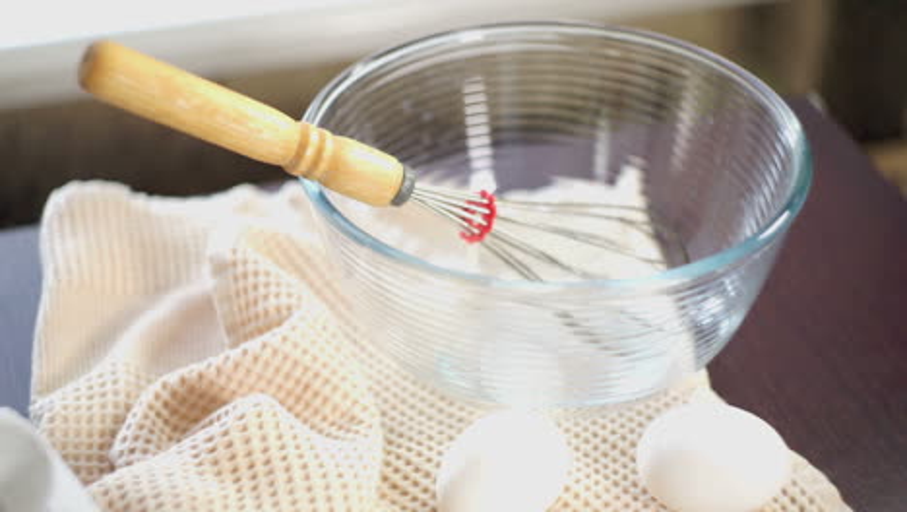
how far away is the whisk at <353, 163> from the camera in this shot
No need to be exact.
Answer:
Approximately 65 cm.
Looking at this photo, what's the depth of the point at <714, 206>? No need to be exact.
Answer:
Approximately 78 cm.
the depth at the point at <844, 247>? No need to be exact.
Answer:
Approximately 81 cm.
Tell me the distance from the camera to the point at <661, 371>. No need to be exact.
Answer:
Approximately 69 cm.
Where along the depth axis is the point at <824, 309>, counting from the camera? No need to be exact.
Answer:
Approximately 78 cm.
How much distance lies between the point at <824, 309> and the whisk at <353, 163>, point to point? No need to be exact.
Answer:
Approximately 25 cm.
